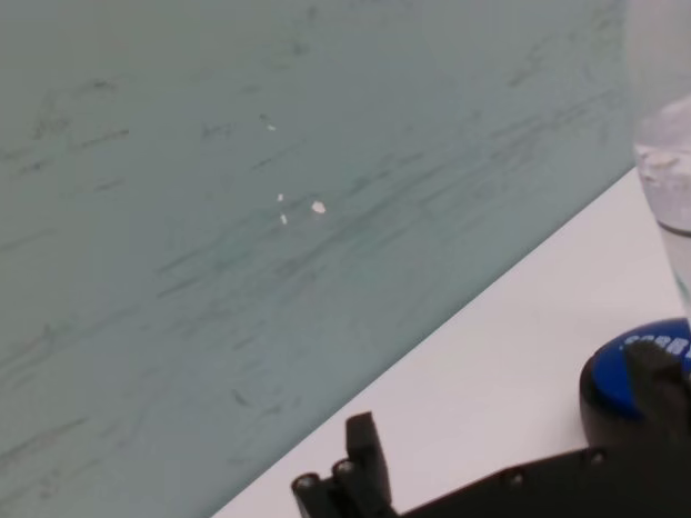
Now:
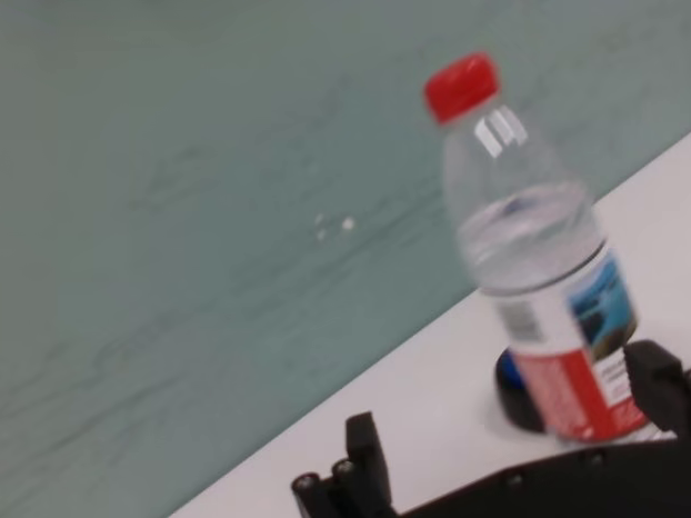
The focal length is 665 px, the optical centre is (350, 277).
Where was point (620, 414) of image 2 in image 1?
out of view
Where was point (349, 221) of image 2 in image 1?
[319, 205]
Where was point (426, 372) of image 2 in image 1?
[434, 409]
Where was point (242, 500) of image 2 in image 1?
out of view
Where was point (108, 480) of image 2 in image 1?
out of view
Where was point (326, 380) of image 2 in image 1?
[287, 427]
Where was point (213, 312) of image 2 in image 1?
[128, 330]
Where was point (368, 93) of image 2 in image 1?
[343, 35]
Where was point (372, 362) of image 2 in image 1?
[348, 400]
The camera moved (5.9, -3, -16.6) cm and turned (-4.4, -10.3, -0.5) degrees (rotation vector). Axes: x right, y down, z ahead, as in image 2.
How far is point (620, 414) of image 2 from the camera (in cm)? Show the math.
Same point in image 1: out of view, so can't triangulate
Depth ≈ 32.7 cm
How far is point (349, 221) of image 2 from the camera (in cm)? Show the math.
Same point in image 1: (319, 205)
Lens distortion: small
Without the rotation = (319, 205) rotated by (4.4, 10.3, 0.5) degrees = (440, 152)
Parallax in x = 440 - 349 = 91 px
Pixels from centre = 440 - 350 = 90 px
Depth = (focal length · move right - pixels from centre · move ahead) / parallax = (665 · 5.9 - 90 · (-16.6)) / 91 = (3923.5 - (-1494)) / 91 = 5417.5 / 91 = 59.5 cm
